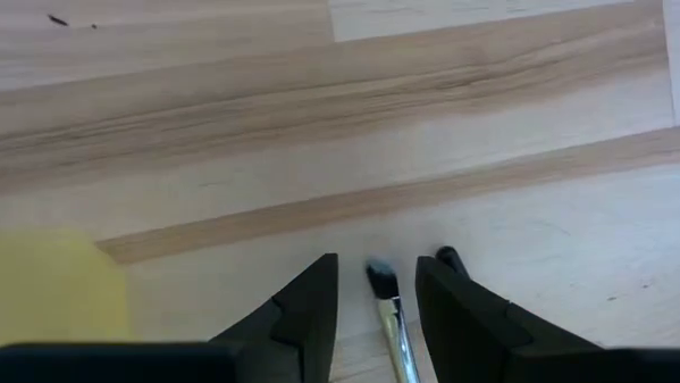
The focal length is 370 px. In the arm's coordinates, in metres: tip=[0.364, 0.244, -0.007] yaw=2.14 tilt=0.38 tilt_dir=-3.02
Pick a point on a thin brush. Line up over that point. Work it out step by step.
Thin brush: at (391, 324)
Where the gripper would land: (375, 267)
Offset right in the image ≈ 0.006 m
Offset up in the image ≈ -0.019 m
Image right, in the arm's axes = (cos(yaw), sin(yaw)) = (cos(2.14), sin(2.14)) = (-0.539, 0.842)
Image up, in the arm's axes = (-sin(yaw), cos(yaw)) = (-0.842, -0.539)
Move = offset right × image right + offset up × image up = 0.006 × (-0.539, 0.842) + (-0.019) × (-0.842, -0.539) = (0.013, 0.015) m
New position = tip + move = (0.364, 0.244) + (0.013, 0.015) = (0.377, 0.259) m
Distance to move = √(0.013² + 0.015²) = 0.01985 m
Lined up before the move (within 0.02 m)? 0.01985 < 0.02, so yes
